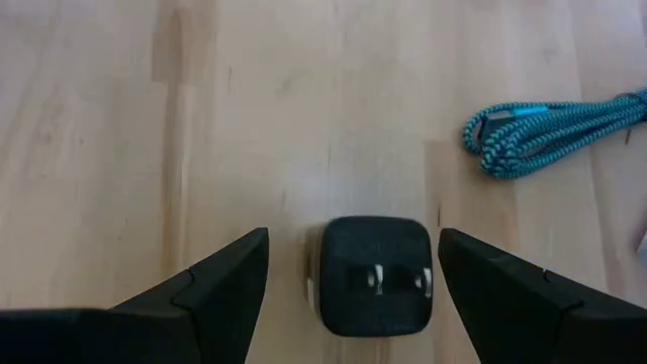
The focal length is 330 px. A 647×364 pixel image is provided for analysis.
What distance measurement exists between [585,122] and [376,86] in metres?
0.092

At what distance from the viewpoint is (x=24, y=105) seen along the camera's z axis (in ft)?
0.354

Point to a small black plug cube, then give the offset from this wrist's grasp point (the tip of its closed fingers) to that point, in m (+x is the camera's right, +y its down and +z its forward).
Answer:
(371, 275), offset (0.001, 0.004, -0.027)

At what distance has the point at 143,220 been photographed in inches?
4.32

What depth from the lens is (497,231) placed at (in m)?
0.136

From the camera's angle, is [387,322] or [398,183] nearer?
[387,322]

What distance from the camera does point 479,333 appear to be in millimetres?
84

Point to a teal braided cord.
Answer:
[551,128]

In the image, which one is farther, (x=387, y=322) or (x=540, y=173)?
(x=540, y=173)

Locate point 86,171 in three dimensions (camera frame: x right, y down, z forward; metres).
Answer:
(-0.080, -0.005, 0.109)

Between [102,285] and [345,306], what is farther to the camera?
[102,285]

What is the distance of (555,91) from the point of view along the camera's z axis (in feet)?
0.503

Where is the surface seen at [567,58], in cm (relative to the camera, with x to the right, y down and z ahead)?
(11.8, -6.2, 15.8)

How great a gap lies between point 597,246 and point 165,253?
17.9 centimetres

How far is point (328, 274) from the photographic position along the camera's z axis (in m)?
0.083

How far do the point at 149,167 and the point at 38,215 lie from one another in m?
0.036

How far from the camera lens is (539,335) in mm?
63

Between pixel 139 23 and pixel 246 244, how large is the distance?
9.4 centimetres

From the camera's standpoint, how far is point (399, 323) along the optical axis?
82mm
